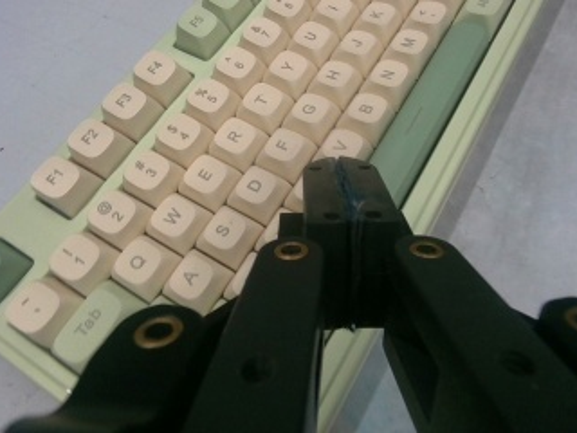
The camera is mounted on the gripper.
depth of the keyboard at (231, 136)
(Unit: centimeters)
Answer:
14.9 cm.
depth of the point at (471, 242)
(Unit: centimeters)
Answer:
14.7 cm.
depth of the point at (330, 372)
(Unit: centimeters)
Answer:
11.7 cm.
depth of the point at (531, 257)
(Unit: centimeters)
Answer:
14.0 cm.
